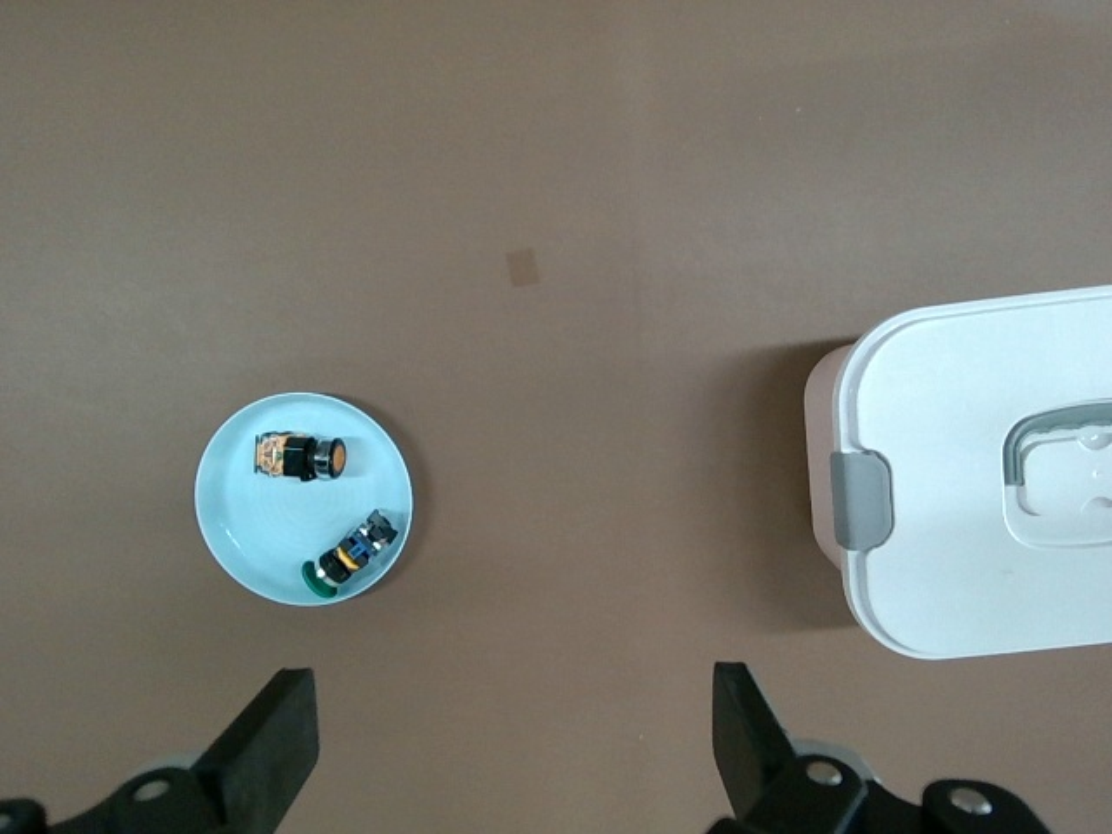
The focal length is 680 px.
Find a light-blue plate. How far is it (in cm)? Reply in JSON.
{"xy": [264, 525], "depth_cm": 58.7}
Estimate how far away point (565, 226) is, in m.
0.563
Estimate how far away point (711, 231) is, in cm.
56.5
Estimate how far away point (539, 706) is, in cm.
60.9
